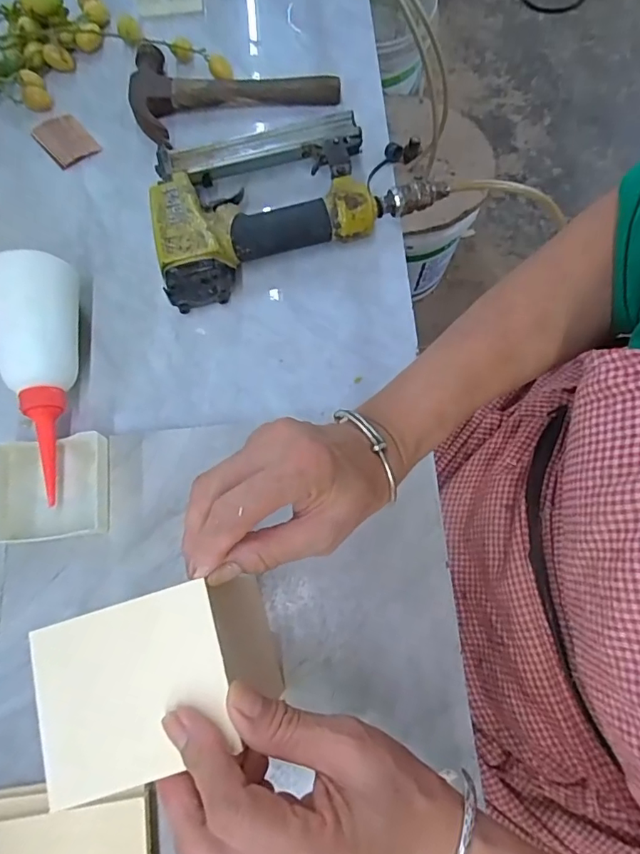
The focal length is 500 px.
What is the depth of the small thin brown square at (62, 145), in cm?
46.3
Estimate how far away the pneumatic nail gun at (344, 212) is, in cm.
41.6
